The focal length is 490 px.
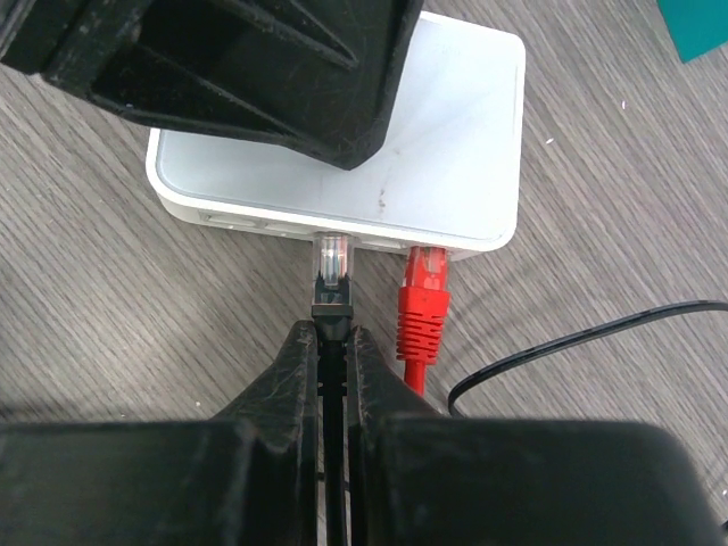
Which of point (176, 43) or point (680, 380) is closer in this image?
point (176, 43)

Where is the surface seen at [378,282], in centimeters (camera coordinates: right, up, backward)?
(0.4, -0.3, -16.1)

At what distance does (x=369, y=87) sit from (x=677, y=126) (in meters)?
0.151

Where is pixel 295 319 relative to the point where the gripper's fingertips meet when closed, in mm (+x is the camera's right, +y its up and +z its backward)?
(-13, 5, -5)

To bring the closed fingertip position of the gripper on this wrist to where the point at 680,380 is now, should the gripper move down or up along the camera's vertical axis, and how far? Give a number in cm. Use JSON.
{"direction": "down", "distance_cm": 2.1}

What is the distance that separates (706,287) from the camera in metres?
0.195

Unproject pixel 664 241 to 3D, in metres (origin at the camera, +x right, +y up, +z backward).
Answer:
(0.115, 0.012, -0.191)

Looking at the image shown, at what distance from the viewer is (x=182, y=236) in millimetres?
146

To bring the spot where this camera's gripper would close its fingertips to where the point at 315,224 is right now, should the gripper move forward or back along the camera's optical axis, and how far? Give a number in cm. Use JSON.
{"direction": "back", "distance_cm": 1.8}

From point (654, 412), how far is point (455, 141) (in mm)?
130

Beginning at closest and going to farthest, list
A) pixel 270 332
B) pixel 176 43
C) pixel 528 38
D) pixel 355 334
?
pixel 176 43 → pixel 355 334 → pixel 270 332 → pixel 528 38

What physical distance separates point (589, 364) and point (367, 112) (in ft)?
0.416

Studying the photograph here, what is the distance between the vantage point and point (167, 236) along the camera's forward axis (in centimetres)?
14.5

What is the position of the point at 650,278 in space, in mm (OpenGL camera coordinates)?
(108, -2, -189)

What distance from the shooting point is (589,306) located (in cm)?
18.1

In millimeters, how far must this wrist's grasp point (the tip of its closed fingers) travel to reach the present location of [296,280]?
22

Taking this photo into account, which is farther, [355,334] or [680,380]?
[680,380]

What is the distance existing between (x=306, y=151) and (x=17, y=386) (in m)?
0.105

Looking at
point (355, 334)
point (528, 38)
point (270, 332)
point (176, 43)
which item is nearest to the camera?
point (176, 43)

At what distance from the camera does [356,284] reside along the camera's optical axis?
0.159 metres

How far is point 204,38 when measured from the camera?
81 mm

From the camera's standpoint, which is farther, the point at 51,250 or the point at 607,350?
the point at 607,350

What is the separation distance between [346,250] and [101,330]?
0.075 metres

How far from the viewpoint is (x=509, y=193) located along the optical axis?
5.67 inches

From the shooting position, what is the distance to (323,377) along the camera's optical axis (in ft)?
0.329

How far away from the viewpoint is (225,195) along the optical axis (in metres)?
0.125

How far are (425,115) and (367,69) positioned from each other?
0.042 metres
